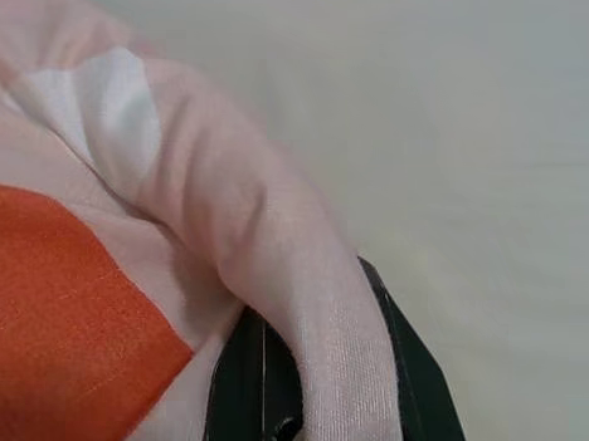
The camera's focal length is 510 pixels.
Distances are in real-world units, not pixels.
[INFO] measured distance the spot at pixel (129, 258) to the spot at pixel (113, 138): 2.7 cm
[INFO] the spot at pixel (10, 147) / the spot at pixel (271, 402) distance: 8.2 cm
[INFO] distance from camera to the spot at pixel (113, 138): 10.8 cm
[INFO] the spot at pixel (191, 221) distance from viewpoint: 9.6 cm
